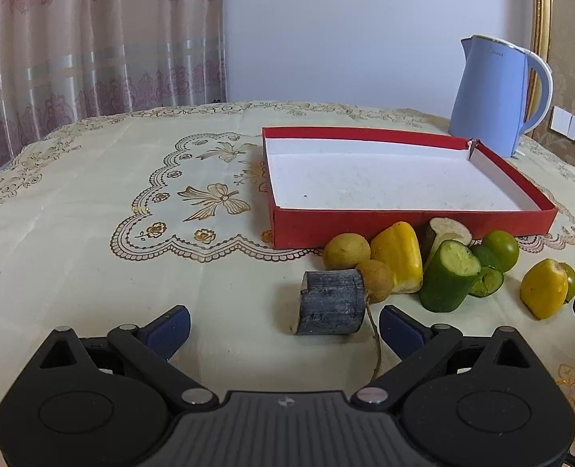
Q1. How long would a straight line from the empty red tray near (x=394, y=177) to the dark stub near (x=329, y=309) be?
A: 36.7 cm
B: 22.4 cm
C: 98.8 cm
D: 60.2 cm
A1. B

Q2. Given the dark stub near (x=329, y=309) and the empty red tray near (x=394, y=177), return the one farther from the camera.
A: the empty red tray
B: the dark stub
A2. A

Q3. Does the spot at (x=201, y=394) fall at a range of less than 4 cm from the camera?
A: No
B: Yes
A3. A

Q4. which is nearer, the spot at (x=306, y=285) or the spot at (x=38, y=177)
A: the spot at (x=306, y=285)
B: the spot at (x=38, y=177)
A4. A

